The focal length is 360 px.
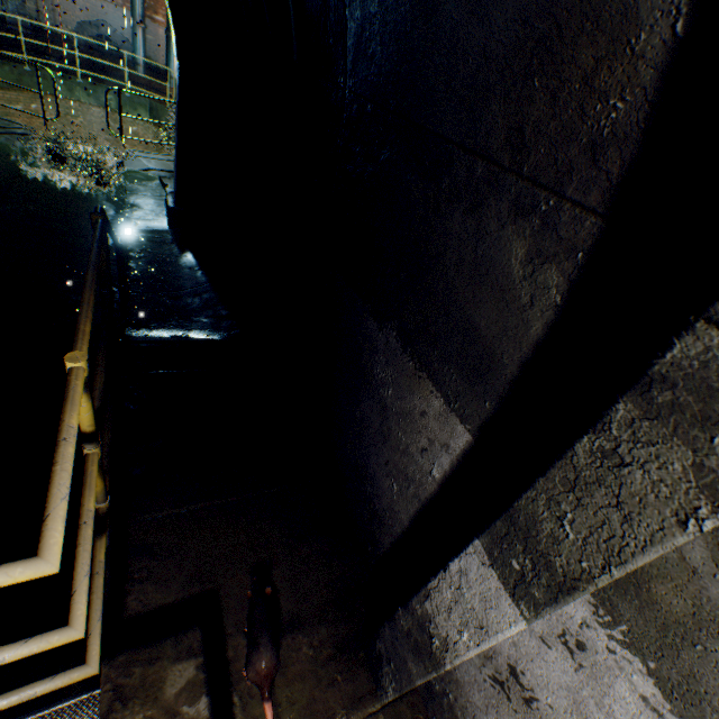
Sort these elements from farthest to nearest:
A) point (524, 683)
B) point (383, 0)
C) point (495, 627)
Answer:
1. point (383, 0)
2. point (524, 683)
3. point (495, 627)

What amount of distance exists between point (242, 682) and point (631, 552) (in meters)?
1.83

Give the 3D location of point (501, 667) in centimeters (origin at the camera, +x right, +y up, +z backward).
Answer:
(56, -122, -143)

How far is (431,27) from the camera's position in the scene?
1.36 m

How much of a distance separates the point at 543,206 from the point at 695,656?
126 cm

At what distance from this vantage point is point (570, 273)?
108 centimetres

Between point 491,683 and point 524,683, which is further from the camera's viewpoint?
point 491,683

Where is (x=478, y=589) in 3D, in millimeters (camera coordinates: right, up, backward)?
(404, -784, -1227)

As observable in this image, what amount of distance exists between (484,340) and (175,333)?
416 centimetres

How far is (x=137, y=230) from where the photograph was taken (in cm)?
620

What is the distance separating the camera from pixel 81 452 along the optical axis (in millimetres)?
3229

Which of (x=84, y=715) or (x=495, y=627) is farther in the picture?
(x=84, y=715)

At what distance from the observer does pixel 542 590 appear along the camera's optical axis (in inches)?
39.9

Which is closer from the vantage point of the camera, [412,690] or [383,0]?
[383,0]

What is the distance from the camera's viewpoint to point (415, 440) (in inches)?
72.7

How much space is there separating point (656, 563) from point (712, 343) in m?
0.67

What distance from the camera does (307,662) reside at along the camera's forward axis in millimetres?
1834

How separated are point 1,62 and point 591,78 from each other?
17.7 m

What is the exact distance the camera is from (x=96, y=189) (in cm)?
716

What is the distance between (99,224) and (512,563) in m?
2.54

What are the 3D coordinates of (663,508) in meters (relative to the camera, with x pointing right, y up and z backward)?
(0.62, -0.31, -0.74)

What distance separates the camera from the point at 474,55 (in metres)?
1.22

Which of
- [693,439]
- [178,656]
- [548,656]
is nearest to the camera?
[693,439]
